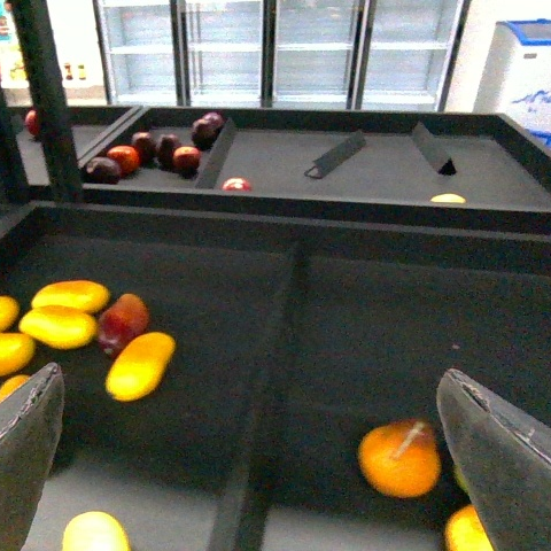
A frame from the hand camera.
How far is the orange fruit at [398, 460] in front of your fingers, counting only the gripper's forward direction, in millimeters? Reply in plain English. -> The orange fruit at [398, 460] lies ahead of the gripper tips, along the gripper axis, by 229mm.
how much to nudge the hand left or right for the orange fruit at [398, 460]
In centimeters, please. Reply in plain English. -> The TCP must translate sideways to align with the orange fruit at [398, 460], by 17.8cm right.
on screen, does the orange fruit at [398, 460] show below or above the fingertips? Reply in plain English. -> In the picture, the orange fruit at [398, 460] is below the fingertips.
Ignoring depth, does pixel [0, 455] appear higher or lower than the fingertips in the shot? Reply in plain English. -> Pixel [0, 455] is lower in the shot.
